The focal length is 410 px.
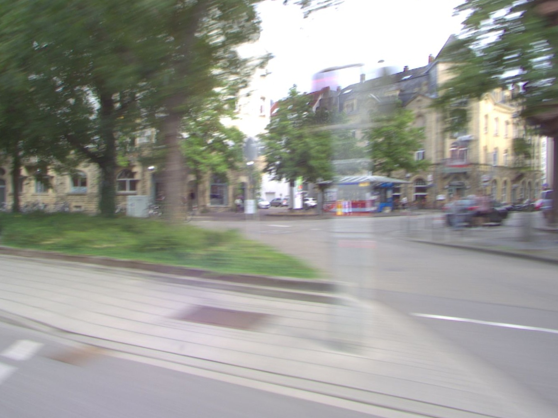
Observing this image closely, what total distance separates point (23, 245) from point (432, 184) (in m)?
48.5

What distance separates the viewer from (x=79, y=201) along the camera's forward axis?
3529 cm

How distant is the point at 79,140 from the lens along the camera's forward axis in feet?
42.4

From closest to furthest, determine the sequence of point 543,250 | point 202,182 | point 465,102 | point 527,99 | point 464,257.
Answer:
point 464,257
point 543,250
point 527,99
point 465,102
point 202,182

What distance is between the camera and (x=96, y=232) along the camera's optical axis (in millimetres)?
9421

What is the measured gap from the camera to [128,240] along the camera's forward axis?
27.3ft

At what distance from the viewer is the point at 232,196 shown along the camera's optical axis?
1470 inches

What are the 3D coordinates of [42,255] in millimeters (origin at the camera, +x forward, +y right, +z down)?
(8628, -5255, 1000)

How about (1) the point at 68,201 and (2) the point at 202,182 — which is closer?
(2) the point at 202,182

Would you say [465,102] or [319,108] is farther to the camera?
[465,102]

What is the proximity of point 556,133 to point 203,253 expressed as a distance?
619 inches

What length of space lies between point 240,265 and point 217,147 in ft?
68.9

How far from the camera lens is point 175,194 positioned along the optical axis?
8.77 metres

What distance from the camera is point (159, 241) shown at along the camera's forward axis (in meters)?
7.77

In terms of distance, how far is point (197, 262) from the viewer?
23.7ft

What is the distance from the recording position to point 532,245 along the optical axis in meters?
12.6

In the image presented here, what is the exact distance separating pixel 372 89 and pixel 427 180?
50.6 m

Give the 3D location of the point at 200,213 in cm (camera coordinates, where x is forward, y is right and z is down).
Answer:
(2852, -563, 35)

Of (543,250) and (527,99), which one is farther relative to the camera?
(527,99)

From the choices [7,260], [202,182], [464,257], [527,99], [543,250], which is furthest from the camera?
[202,182]

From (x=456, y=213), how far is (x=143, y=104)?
1442 centimetres

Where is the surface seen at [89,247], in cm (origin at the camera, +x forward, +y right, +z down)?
(857, -413, 80)

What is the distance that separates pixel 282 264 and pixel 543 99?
10.1 metres
